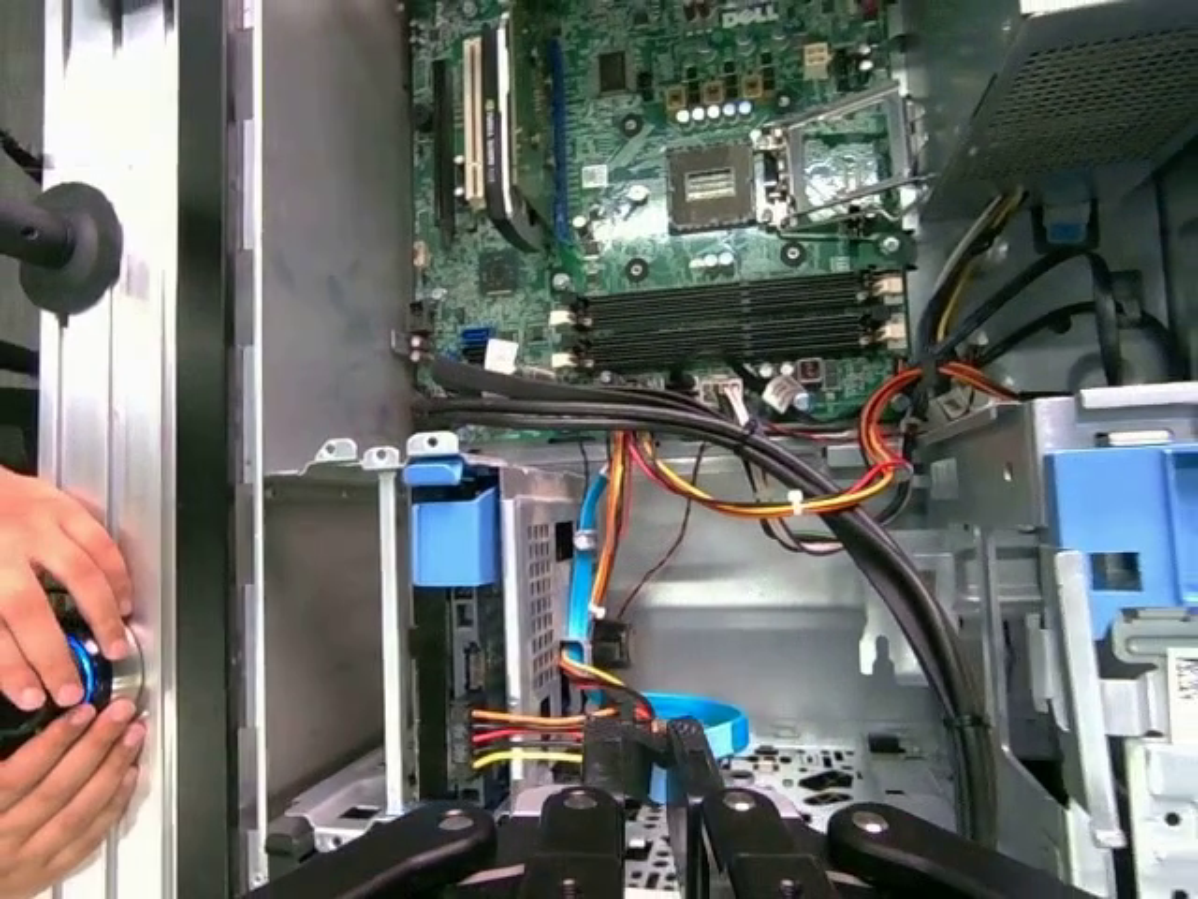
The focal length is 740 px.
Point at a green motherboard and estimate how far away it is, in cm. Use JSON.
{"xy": [663, 182], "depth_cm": 36.5}
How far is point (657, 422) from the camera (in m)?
0.29
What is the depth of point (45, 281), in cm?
46.1
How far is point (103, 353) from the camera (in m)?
0.46
